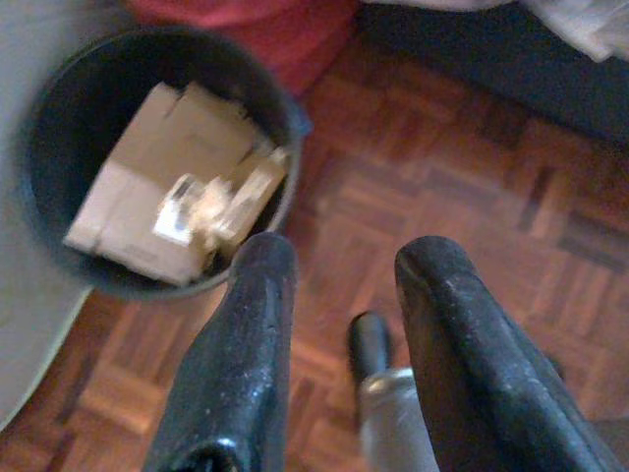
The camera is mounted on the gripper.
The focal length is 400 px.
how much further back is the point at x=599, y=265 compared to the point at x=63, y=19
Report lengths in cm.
25.1
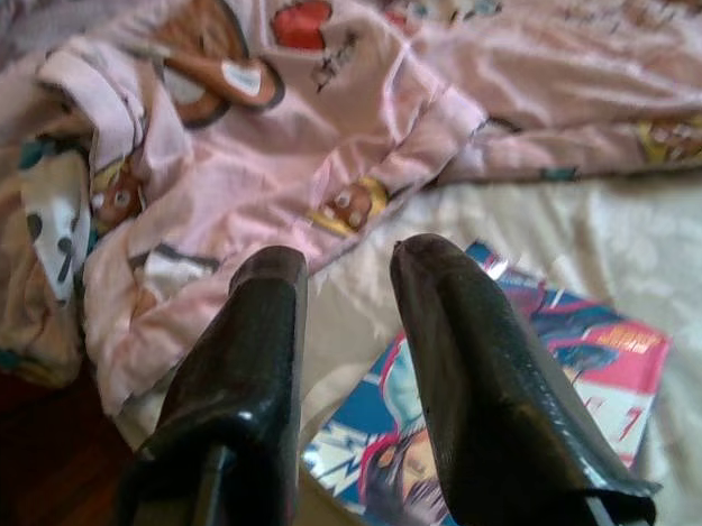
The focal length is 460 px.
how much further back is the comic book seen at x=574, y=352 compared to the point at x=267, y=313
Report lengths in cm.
23.0
